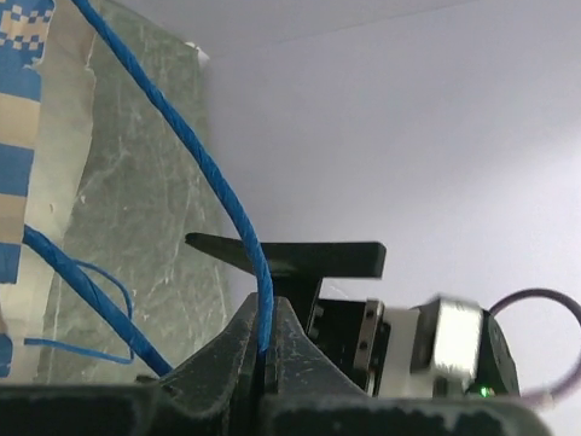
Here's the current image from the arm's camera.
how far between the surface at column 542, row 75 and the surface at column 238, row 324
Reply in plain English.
Around 31.1 inches.
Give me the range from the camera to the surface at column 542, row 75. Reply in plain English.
29.3 inches.
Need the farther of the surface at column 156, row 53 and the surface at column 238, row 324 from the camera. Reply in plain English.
The surface at column 156, row 53 is deeper.
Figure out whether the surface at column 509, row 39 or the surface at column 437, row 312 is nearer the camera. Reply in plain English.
The surface at column 437, row 312 is in front.
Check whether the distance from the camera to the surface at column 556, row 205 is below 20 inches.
No
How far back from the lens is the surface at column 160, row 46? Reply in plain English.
Its depth is about 29.8 inches.
